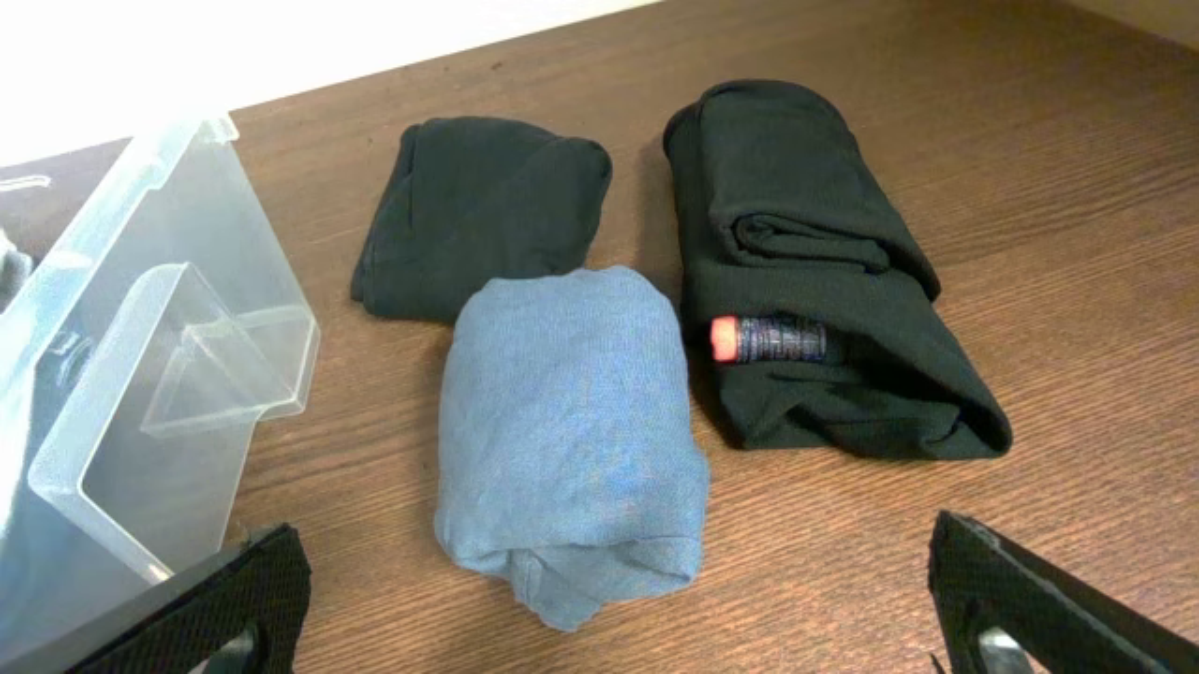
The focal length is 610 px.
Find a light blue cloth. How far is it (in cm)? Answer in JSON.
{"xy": [572, 497], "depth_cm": 18.3}
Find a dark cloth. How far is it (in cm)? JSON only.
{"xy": [800, 249], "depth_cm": 25.8}
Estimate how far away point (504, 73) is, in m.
0.52
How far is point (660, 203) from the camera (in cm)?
37.4
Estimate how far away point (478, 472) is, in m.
0.20
